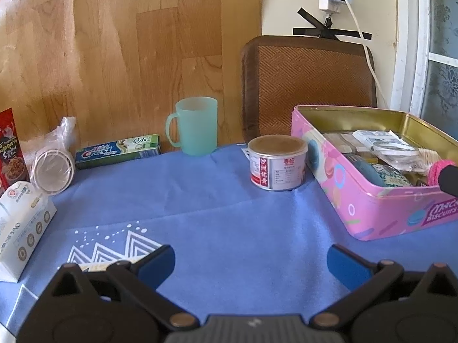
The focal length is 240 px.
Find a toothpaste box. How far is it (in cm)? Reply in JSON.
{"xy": [118, 150], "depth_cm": 45.3}
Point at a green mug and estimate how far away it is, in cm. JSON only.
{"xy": [196, 126], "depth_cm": 44.6}
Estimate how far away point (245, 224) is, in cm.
28.7
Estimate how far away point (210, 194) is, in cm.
34.3
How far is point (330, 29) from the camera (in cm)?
49.0
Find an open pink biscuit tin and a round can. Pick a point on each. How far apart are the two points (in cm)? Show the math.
Open pink biscuit tin: at (389, 208), depth ~ 22.9 cm
Round can: at (278, 167), depth ~ 32.7 cm
Offset in the image plane ~ 12.1 cm
Depth offset = 32.7 - 22.9 = 9.8 cm
Distance = sqrt(offset in the image plane**2 + depth offset**2) = sqrt(12.1**2 + 9.8**2) = 15.6 cm
